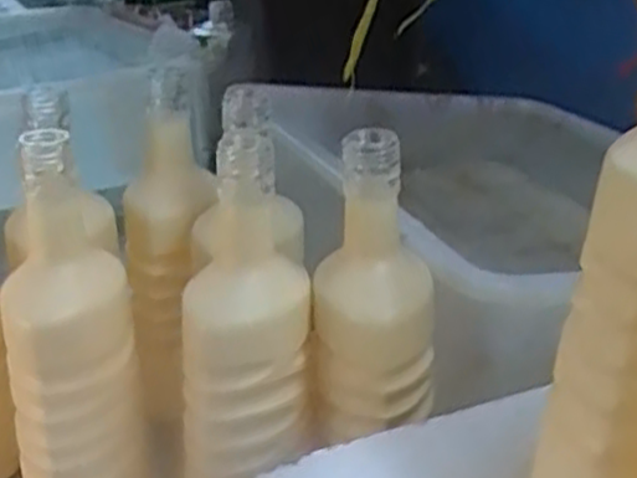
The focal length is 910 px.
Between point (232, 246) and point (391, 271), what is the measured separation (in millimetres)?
101

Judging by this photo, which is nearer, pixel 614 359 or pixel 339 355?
pixel 614 359

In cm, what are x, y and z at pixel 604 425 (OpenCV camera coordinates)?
(11.7, 7.7, 37.0)

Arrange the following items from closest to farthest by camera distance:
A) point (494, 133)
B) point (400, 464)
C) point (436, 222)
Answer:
point (400, 464) < point (436, 222) < point (494, 133)

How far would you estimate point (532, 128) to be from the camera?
3.233 ft

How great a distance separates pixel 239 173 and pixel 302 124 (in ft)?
1.223

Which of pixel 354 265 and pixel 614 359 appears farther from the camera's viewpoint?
pixel 354 265

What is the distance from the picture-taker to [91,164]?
1179 millimetres

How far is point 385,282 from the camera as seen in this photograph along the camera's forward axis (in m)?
0.491

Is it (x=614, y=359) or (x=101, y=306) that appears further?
(x=101, y=306)

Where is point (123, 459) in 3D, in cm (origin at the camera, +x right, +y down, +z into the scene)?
(-11.7, 13.3, 53.2)

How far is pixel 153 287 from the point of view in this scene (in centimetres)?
63.1

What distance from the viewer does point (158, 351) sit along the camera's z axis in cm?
61.4

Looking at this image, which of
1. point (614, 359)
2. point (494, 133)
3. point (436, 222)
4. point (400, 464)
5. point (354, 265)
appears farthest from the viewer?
point (494, 133)

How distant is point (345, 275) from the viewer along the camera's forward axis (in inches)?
20.41

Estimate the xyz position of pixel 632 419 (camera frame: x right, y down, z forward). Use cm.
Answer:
(12.6, 7.2, 36.1)

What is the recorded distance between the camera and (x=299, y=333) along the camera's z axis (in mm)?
507

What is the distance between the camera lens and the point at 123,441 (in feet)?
1.746

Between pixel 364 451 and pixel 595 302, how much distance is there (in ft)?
0.517

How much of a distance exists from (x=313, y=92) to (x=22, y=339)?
441 mm

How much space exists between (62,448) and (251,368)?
121 millimetres

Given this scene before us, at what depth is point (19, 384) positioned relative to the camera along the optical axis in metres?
0.484

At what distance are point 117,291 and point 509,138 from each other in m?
0.575
